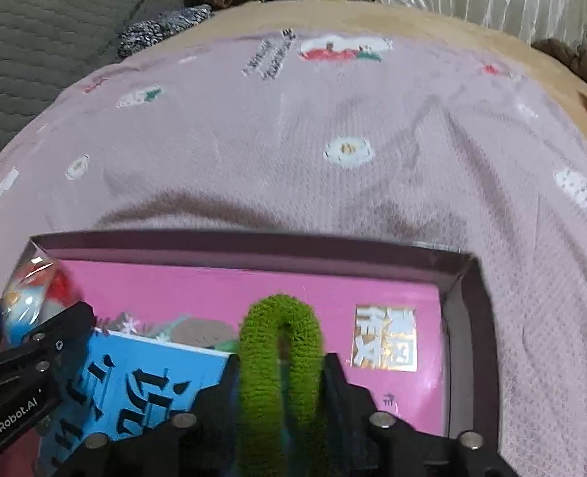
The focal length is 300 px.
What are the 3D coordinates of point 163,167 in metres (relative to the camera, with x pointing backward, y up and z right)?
(-0.241, 0.064, -0.111)

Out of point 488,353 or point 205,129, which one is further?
point 205,129

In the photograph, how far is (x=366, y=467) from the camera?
0.06 metres

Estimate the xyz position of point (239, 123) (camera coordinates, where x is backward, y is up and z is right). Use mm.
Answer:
(-258, 105, -48)

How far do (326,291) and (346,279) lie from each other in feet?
0.04

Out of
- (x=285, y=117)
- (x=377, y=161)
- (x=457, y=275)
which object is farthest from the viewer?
(x=285, y=117)

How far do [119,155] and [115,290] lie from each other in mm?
167

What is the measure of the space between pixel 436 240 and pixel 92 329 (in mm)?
210

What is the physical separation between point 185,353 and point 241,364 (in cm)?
5.0

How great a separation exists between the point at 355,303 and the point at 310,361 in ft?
0.16

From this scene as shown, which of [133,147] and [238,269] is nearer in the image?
[238,269]

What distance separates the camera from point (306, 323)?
0.12 m

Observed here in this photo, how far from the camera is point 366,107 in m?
0.24

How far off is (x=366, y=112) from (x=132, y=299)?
0.739 ft

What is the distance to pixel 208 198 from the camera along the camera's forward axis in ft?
0.68

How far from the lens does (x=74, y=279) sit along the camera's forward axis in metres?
0.18

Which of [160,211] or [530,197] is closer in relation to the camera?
[530,197]

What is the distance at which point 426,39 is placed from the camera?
327 mm

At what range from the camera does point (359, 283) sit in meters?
0.15

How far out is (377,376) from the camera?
0.403ft

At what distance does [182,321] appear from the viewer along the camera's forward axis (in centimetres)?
15.2

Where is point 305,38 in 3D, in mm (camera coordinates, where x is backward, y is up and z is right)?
(-370, 293, 18)

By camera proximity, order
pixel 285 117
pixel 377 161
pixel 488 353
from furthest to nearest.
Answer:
1. pixel 285 117
2. pixel 377 161
3. pixel 488 353
